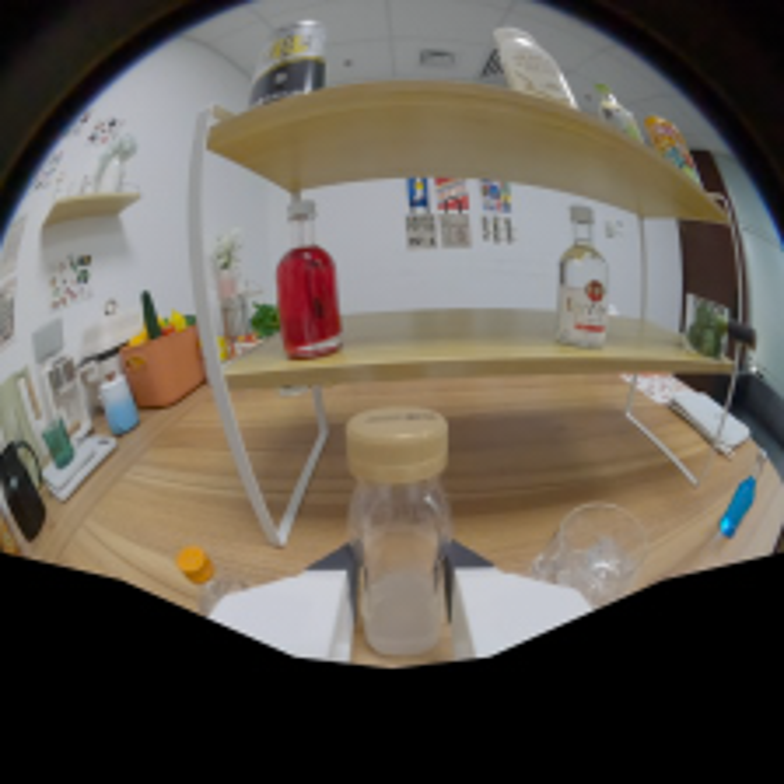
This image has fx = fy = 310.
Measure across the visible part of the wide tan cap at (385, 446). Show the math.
Physical size ≈ 3.1 cm
Edge pixels: (348, 446), (446, 446)
Apparent size = 446 - 348 = 98 px
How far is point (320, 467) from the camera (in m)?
0.34
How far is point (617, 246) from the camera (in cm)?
165.1
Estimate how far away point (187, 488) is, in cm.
30.0
